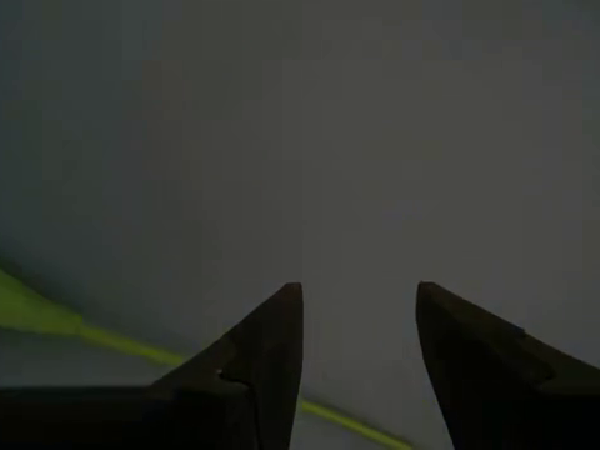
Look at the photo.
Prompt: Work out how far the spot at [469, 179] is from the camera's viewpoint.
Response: 0.210 m.

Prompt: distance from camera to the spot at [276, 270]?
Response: 0.179 m.

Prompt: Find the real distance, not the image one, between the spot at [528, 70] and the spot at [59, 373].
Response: 0.265 m.

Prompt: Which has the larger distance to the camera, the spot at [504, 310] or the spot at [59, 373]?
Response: The spot at [504, 310].

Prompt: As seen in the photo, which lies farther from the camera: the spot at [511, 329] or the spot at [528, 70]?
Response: The spot at [528, 70].

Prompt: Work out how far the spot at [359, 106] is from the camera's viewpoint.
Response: 0.185 m.

